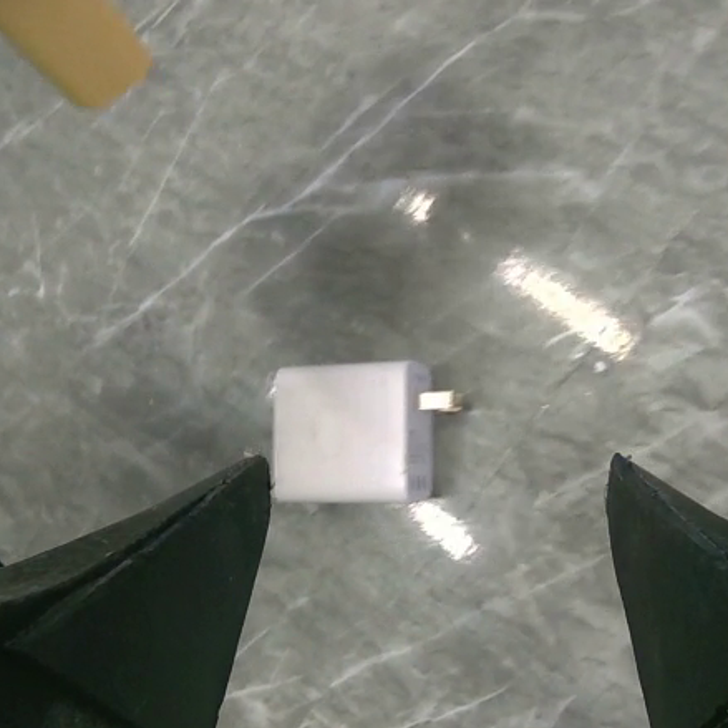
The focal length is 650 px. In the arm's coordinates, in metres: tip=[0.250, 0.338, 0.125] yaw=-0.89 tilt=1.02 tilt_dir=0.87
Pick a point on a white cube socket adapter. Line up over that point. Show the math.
White cube socket adapter: at (354, 423)
Spot straight below the gripper: (529, 475)
Error right in the picture: about -0.061 m
Error up in the picture: about 0.018 m
Picture right, in the arm's axes = (cos(yaw), sin(yaw)) = (cos(-0.89), sin(-0.89)) = (0.629, -0.777)
Picture up, in the arm's axes = (-sin(yaw), cos(yaw)) = (0.777, 0.629)
Move = error right * picture right + error up * picture up = -0.061 * (0.629, -0.777) + 0.018 * (0.777, 0.629) = (-0.024, 0.059) m
Target = tip + move = (0.250, 0.338) + (-0.024, 0.059) = (0.226, 0.397) m
Distance to move = sqrt((-0.024)^2 + 0.059^2) = 0.064 m
Lined up to begin with (within 0.02 m)? 0.064 >= 0.02, so no
